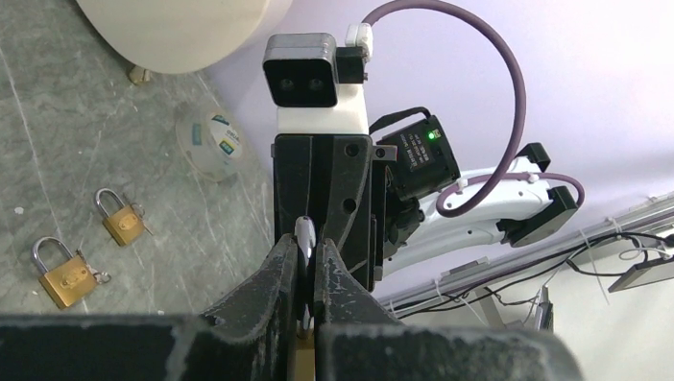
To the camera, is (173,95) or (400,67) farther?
(400,67)

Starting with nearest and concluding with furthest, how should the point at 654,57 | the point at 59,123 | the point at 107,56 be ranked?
the point at 59,123 → the point at 107,56 → the point at 654,57

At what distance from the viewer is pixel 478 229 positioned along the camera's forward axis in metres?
0.524

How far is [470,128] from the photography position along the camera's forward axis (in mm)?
781

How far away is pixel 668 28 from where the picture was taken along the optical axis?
0.677 meters

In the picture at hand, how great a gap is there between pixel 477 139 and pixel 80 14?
2.160ft

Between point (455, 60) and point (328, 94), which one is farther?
point (455, 60)

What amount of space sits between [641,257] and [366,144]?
781 mm

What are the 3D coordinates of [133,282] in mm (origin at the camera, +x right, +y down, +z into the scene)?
(-199, 90, 398)

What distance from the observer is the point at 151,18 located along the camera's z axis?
0.479 metres

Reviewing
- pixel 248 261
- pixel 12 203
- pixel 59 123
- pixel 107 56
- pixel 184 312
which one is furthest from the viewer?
pixel 248 261

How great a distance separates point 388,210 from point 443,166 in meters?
0.070

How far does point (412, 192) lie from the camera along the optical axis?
33.2cm

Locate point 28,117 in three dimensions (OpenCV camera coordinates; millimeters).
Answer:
(-282, -67, 369)

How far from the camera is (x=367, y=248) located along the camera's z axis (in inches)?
10.03

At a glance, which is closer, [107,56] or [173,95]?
[107,56]

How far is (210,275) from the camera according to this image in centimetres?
51.2

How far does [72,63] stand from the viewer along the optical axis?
0.449 metres

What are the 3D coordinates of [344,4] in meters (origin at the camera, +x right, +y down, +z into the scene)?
(0.013, -0.330, 0.736)

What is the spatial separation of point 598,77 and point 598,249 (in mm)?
321

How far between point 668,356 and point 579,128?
795mm

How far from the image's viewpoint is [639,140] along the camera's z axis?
0.747 m

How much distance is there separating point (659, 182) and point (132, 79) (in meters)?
0.902
